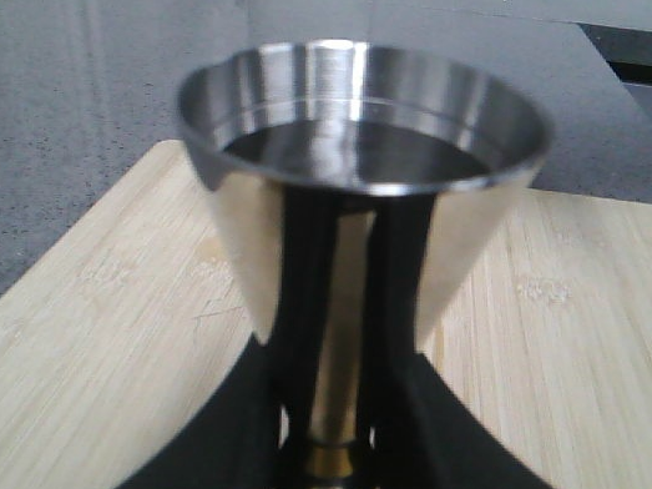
To have my jaws aim straight at the jigger, which way in my camera view: up or down? -> Up
